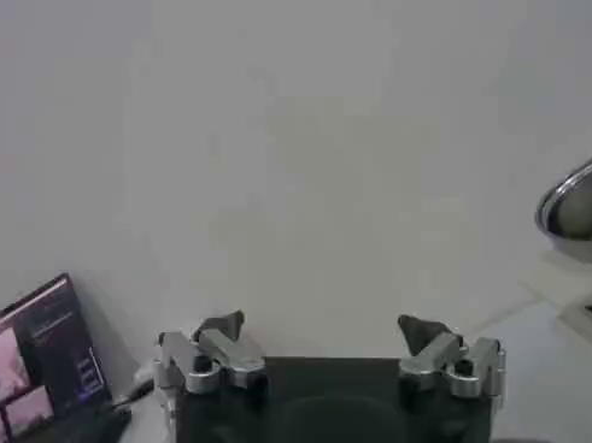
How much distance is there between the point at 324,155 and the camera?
65.5 centimetres

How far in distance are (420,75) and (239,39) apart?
293 mm

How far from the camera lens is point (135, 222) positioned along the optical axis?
0.734 meters

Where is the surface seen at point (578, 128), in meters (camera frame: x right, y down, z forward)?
(0.421, -0.139, 0.581)

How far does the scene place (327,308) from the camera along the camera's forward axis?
0.706 meters

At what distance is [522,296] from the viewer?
2.121 feet

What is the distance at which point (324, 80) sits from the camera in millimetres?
632

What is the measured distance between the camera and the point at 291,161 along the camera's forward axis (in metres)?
0.666

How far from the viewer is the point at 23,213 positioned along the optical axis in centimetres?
76.8

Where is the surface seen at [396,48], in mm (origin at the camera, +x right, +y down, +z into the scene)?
(154, -265, 606)

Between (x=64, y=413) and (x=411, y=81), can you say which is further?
(x=64, y=413)

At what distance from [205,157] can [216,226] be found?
124 mm

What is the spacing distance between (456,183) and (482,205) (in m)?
0.055

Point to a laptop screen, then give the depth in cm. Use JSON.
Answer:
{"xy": [23, 360], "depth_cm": 77.9}

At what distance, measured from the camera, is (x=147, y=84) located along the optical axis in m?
0.683

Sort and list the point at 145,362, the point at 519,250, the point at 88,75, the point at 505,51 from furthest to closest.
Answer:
the point at 145,362, the point at 88,75, the point at 519,250, the point at 505,51

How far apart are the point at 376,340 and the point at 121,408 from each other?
16.60 inches
